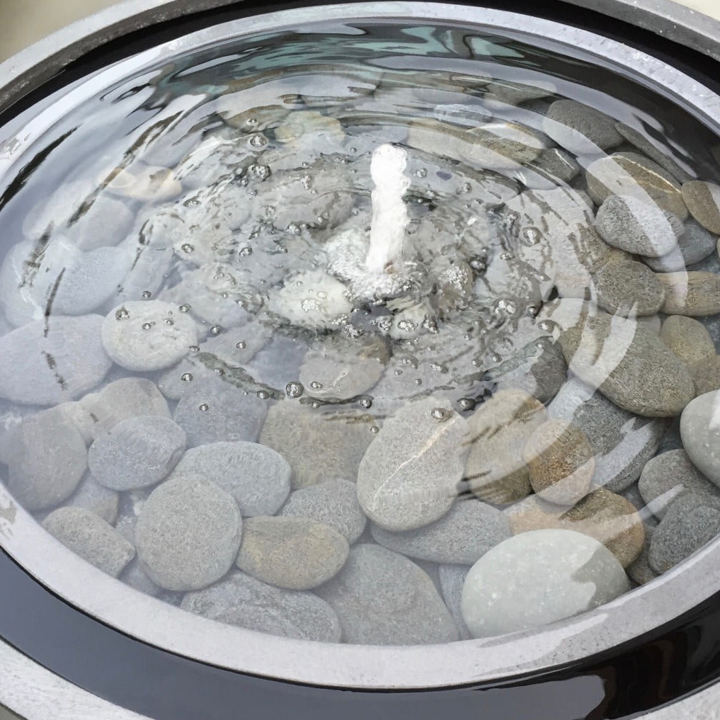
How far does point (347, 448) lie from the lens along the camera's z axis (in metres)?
1.17

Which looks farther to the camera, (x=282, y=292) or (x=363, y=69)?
(x=363, y=69)

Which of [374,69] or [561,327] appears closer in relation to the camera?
[561,327]

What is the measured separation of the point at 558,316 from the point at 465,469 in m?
0.33

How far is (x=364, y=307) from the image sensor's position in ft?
4.43

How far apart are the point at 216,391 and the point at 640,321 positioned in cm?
65

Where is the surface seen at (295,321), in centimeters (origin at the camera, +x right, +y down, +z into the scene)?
(-10, -6, 132)

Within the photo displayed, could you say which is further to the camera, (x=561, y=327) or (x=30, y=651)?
(x=561, y=327)

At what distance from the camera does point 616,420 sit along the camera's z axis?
119cm

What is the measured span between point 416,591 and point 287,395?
35 cm

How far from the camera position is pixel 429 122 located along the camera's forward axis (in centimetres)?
159

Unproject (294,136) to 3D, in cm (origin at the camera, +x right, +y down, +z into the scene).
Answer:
(-12, -42, 158)

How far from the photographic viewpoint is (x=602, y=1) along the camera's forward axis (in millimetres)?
1603

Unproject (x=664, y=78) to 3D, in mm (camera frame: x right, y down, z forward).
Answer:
(540, -498, 1503)

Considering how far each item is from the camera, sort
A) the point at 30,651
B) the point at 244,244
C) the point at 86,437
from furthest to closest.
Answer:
1. the point at 244,244
2. the point at 86,437
3. the point at 30,651

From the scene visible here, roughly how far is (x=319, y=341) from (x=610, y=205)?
561 millimetres

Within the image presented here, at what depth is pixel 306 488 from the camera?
1.13 meters

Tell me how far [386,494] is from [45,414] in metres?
0.50

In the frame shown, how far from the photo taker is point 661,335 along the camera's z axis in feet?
4.19

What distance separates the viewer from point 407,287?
54.2 inches

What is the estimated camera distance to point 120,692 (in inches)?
34.4

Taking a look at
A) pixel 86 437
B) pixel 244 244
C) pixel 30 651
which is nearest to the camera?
pixel 30 651

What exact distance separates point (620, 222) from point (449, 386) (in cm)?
44
